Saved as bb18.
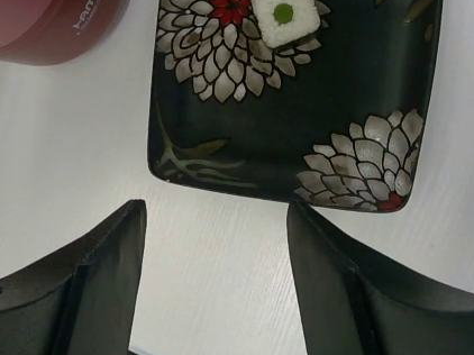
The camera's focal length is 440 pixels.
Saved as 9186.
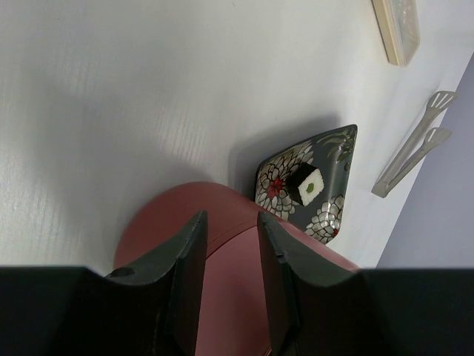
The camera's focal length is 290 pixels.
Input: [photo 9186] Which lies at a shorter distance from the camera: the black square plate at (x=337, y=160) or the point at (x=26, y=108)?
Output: the point at (x=26, y=108)
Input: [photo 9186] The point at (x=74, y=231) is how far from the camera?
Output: 8.4 inches
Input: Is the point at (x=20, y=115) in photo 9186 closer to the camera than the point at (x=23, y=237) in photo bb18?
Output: yes
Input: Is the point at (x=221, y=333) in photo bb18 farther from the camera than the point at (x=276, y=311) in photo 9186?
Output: yes
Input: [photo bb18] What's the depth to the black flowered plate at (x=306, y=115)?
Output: 12.6 inches
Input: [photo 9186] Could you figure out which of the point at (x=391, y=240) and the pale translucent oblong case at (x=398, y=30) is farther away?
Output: the point at (x=391, y=240)
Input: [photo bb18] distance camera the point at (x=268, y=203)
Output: 13.5 inches
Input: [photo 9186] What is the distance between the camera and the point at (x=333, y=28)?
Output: 12.7 inches
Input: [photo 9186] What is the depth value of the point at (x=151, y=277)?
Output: 2.6 inches
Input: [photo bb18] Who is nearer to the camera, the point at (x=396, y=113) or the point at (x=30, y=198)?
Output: the point at (x=396, y=113)
